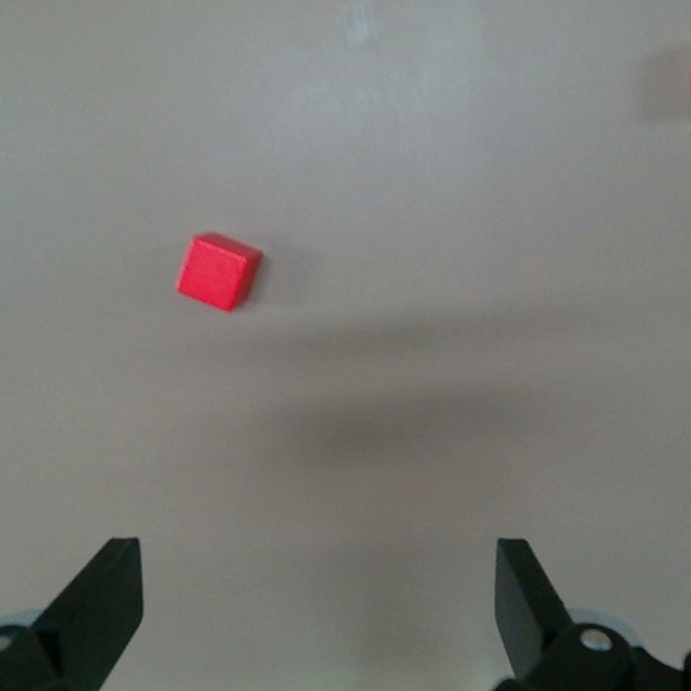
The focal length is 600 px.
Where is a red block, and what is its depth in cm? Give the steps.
Location: (221, 264)
Endpoints: (206, 302), (230, 239)
Apparent size = √((230 - 206)² + (302 - 239)²) = 67 px
Physical size ≈ 5.4 cm
Distance = focal length · physical size / apparent size = 600 · 5.4 / 67 = 48.4 cm
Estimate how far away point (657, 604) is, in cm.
57.4
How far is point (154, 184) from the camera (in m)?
0.518
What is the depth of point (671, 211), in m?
0.495
